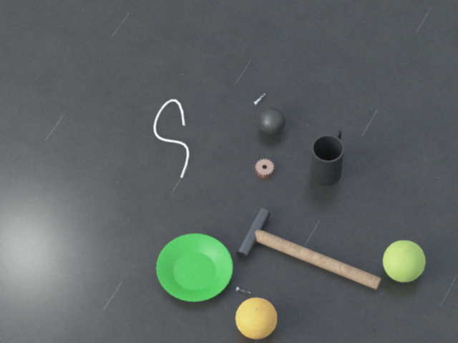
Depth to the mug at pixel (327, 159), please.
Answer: 329 centimetres.
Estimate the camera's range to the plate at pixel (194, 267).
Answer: 316 centimetres.
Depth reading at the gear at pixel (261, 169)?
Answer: 327 centimetres.
